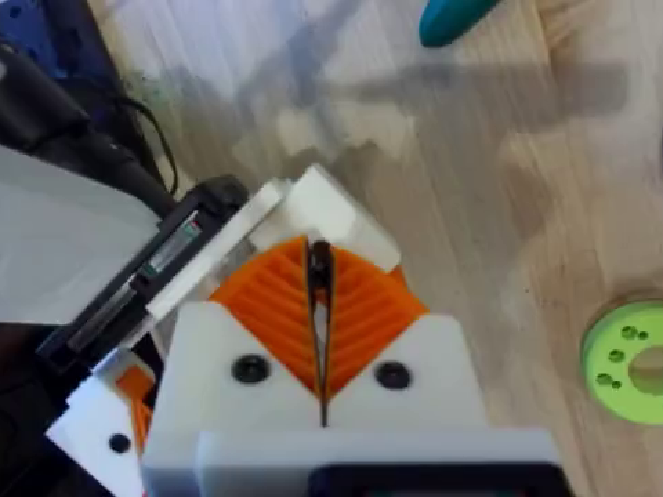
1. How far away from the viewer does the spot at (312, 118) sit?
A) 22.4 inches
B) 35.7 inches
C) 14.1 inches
C
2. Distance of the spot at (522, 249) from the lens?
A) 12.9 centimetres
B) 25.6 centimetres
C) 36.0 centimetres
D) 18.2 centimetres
C
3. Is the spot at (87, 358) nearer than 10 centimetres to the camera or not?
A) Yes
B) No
B
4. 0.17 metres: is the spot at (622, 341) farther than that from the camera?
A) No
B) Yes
B
